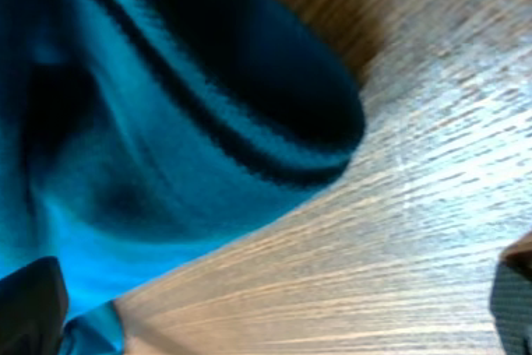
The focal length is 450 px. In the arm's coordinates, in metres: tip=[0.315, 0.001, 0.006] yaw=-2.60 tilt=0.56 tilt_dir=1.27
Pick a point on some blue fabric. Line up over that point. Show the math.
Blue fabric: at (104, 108)
Going straight down, the gripper lands at: (330, 198)
Gap right in the image ≈ -0.038 m
Gap up in the image ≈ 0.034 m
Image right, in the arm's axes = (cos(yaw), sin(yaw)) = (cos(-2.60), sin(-2.60)) = (-0.857, -0.516)
Image up, in the arm's axes = (-sin(yaw), cos(yaw)) = (0.516, -0.857)
Move = gap right * image right + gap up * image up = -0.038 * (-0.857, -0.516) + 0.034 * (0.516, -0.857) = (0.050, -0.010) m
Target = tip + move = (0.315, 0.001) + (0.050, -0.010) = (0.365, -0.009) m
Length of the move = sqrt(0.050^2 + (-0.010)^2) = 0.051 m
Lined up before moving (within 0.02 m)? 0.051 >= 0.02, so no
